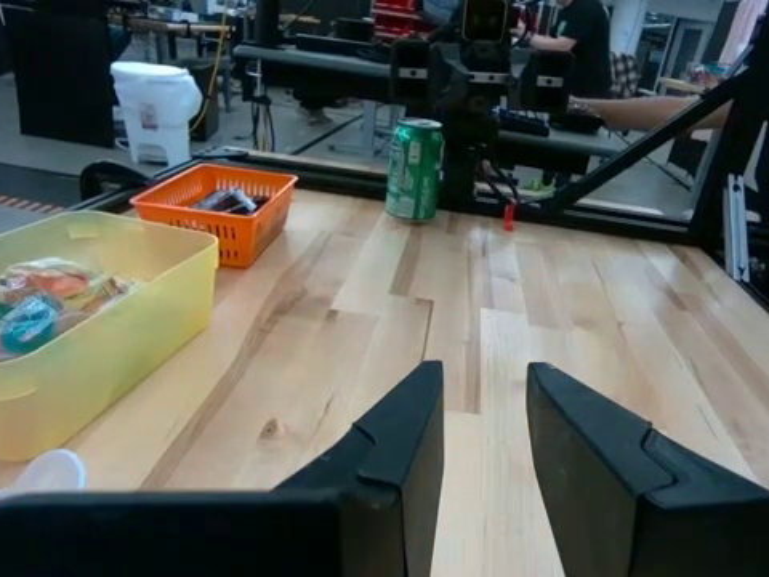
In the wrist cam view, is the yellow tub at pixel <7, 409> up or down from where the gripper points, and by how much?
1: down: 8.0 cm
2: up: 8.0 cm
1
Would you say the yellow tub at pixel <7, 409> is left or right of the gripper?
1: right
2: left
2
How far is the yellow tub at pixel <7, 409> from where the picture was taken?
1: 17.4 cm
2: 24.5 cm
2
